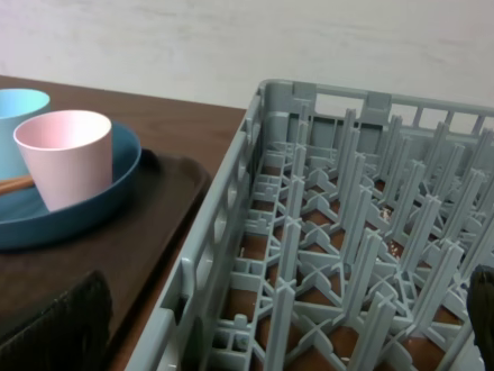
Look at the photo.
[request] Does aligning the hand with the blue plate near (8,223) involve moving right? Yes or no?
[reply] No.
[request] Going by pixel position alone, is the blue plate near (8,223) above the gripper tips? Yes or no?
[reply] Yes.
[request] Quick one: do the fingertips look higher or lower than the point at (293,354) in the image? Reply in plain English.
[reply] In the image, the fingertips appear higher than the point at (293,354).
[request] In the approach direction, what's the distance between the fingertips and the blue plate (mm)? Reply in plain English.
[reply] About 152 millimeters along the axis.
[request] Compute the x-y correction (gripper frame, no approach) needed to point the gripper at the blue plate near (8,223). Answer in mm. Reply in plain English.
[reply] You'd move 203 millimeters to the left and 77 millimeters down.
